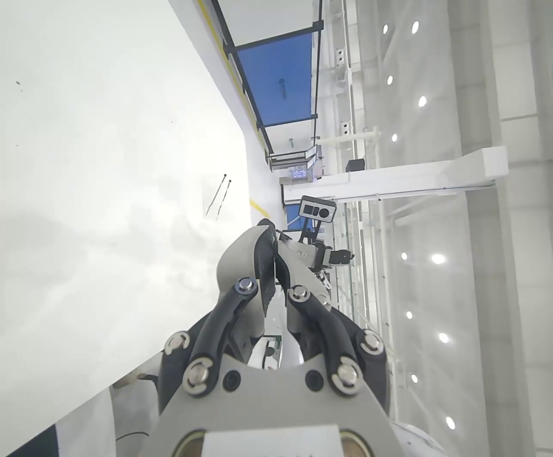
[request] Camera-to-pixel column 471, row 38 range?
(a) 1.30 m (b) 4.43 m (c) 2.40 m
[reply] (c) 2.40 m
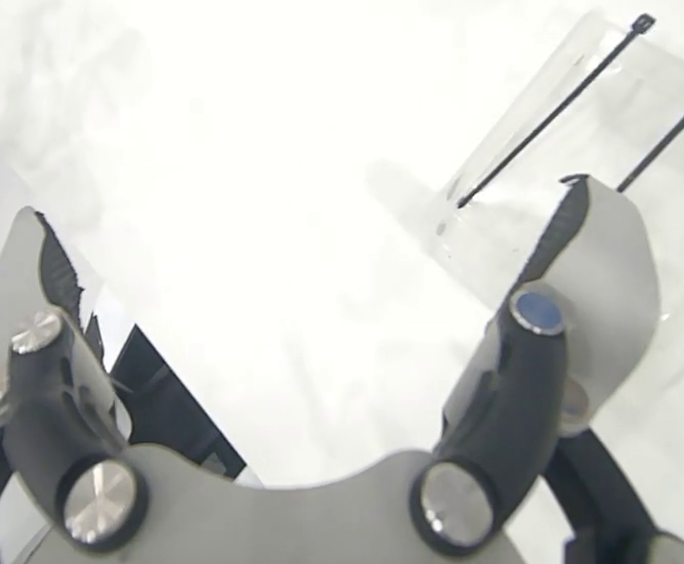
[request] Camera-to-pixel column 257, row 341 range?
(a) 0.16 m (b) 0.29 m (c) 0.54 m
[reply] (b) 0.29 m
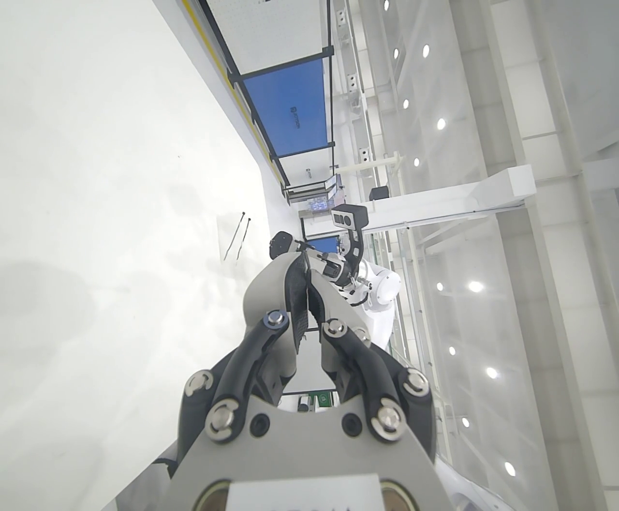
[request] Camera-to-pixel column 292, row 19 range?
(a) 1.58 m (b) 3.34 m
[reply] (a) 1.58 m
